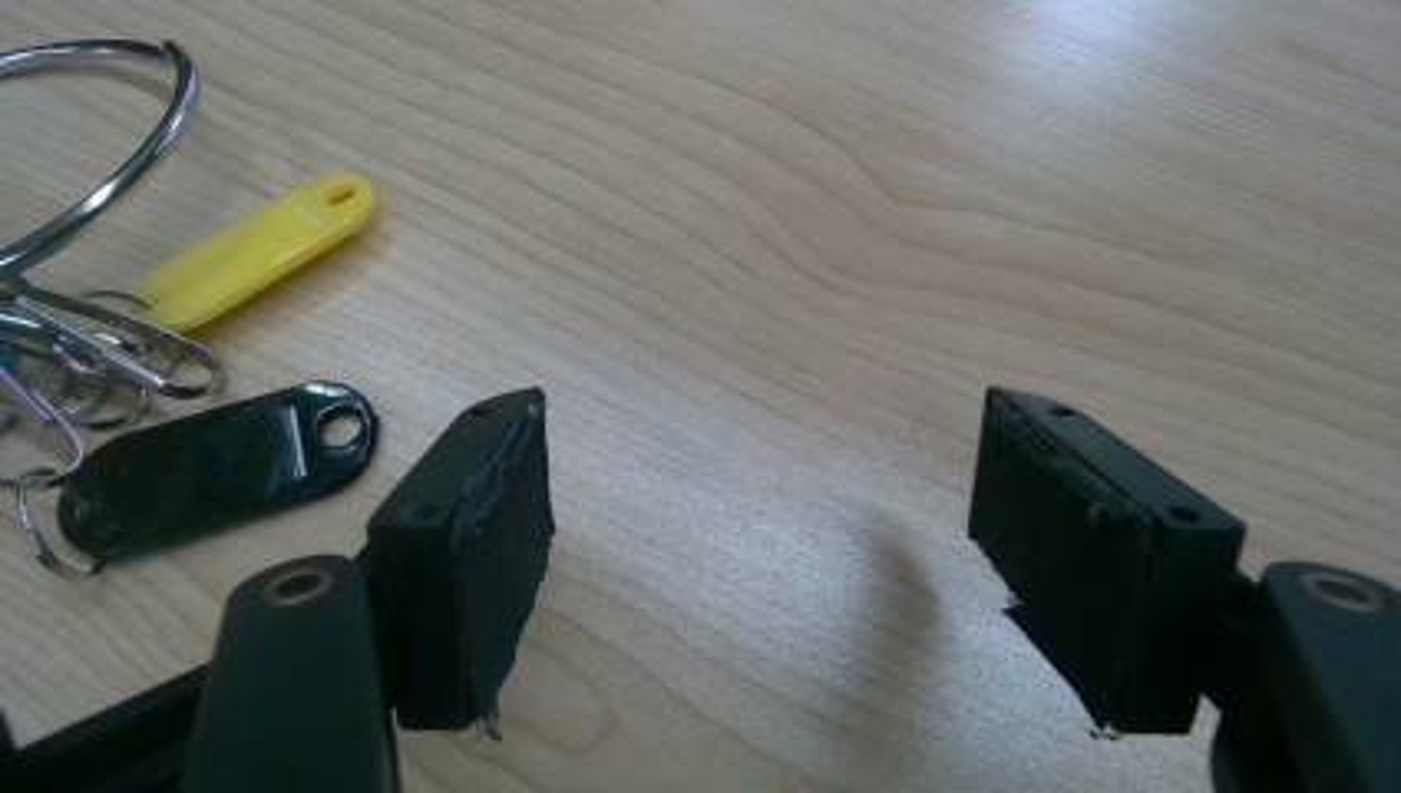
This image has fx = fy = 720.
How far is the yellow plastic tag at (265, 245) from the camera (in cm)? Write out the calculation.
Actual size ≈ 4.6 cm
Edge pixels: (148, 316), (372, 182)
Size in the image = √((372 - 148)² + (316 - 182)²) = 261 px
Distance from the camera = focal length · actual size / size in the image = 720 · 4.6 / 261 = 12.7 cm
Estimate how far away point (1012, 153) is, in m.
0.165
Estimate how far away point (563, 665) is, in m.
0.109
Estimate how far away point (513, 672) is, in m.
0.108
